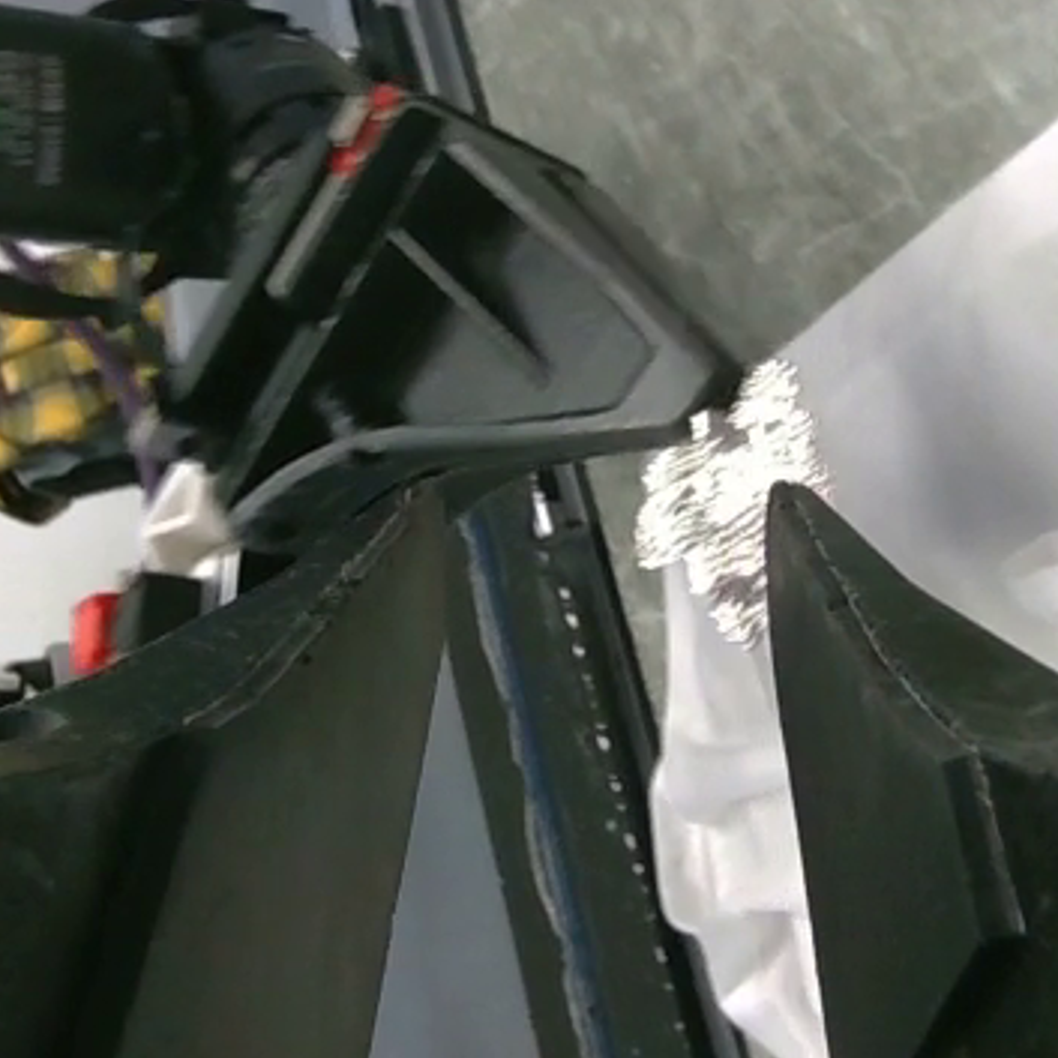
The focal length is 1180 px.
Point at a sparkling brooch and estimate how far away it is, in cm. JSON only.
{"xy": [735, 475], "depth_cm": 18.4}
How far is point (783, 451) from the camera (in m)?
0.18
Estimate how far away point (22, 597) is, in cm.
190.1
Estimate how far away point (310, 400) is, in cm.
24.4
